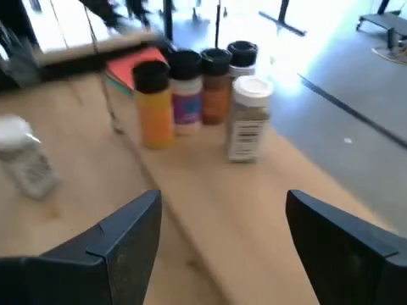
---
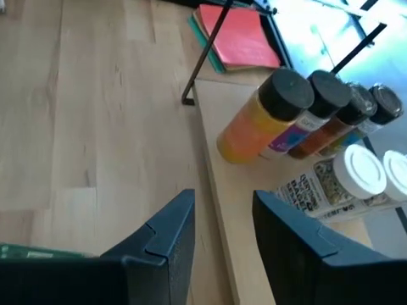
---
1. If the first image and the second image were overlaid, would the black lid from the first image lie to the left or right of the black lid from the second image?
left
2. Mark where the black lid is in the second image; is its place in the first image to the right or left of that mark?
left
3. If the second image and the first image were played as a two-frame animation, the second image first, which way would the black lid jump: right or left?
left
